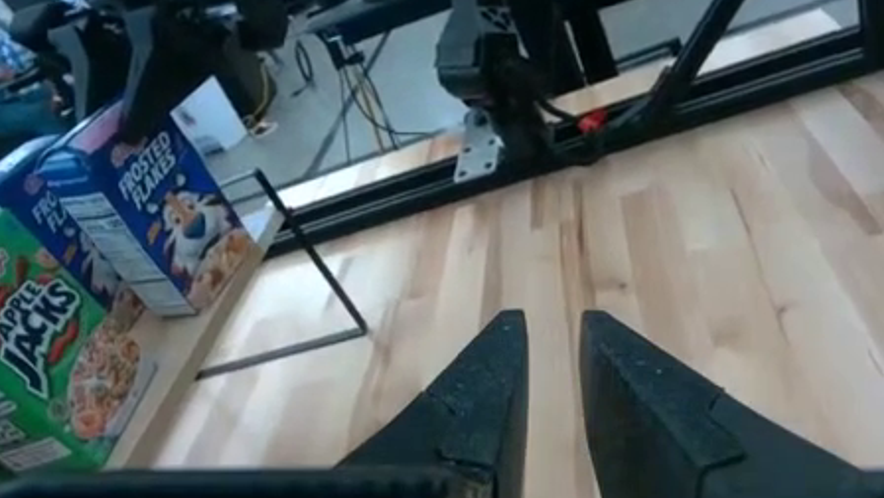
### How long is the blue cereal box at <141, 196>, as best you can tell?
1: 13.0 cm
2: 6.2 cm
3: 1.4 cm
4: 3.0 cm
1: 13.0 cm

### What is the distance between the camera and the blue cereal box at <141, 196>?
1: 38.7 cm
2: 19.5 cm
1: 38.7 cm

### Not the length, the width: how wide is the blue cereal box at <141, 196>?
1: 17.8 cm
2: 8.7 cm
2: 8.7 cm

